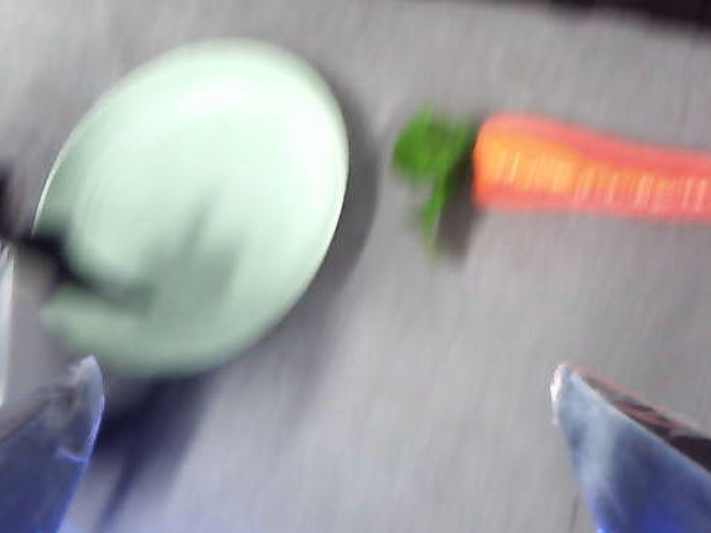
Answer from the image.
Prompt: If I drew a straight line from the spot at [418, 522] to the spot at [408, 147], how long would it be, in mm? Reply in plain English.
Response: The 3D distance between the spot at [418, 522] and the spot at [408, 147] comes to 186 millimetres.

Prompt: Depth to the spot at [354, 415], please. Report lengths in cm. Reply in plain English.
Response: From the lens, the spot at [354, 415] is about 33.6 centimetres away.

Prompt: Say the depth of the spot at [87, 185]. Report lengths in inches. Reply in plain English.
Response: The spot at [87, 185] is at a depth of 17.2 inches.

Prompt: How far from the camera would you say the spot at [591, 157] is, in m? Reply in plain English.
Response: Measured from the camera, the spot at [591, 157] is 0.317 metres away.

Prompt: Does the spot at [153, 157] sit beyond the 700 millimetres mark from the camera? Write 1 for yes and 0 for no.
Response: 0

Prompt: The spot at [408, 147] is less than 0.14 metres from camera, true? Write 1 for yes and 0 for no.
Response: 0

